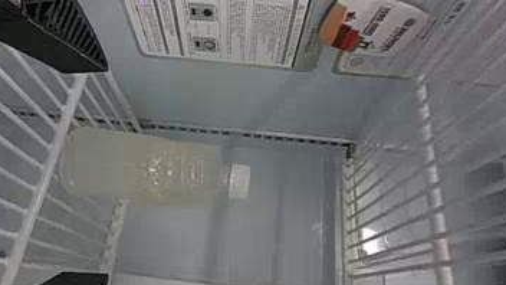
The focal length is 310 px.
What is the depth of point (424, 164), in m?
0.223
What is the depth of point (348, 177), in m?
0.384
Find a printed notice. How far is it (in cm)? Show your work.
Position in the image: (226, 33)
Edges: (135, 33), (302, 33)
Size in pixels = 302 − 135 = 167 px
Physical size ≈ 14.1 cm
Distance = focal length × physical size / size in pixels = 310 × 14.1 / 167 = 26.2 cm
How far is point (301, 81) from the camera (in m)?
0.300
